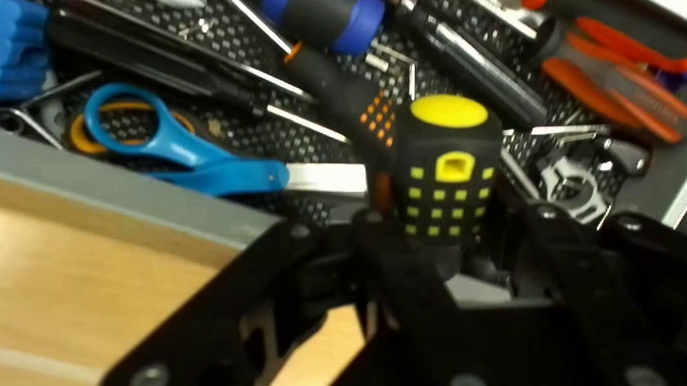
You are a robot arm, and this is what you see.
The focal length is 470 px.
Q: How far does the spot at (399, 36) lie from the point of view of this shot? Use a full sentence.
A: The picture puts the spot at (399, 36) at a depth of 26.5 cm.
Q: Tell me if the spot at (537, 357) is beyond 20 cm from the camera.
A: nope
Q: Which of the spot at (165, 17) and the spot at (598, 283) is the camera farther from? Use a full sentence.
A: Comparing how far the spot at (165, 17) and the spot at (598, 283) are from the camera, the farther is the spot at (165, 17).
